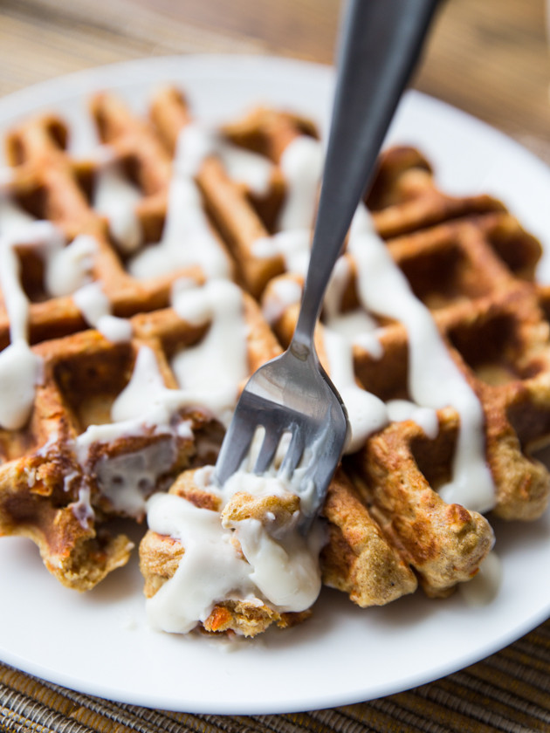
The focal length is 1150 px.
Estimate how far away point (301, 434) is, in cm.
25.1
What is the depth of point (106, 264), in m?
0.290
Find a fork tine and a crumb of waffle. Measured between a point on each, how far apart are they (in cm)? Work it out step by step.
Fork tine: at (234, 447), depth ≈ 25.6 cm
Crumb of waffle: at (175, 550), depth ≈ 24.7 cm
Gap across the image ≈ 2.5 cm
Depth gap = 25.6 - 24.7 = 0.9 cm
Straight-line distance = √(gap across the image² + depth gap²) = √(2.5² + 0.9²) = 2.7 cm
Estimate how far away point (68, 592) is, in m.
0.259
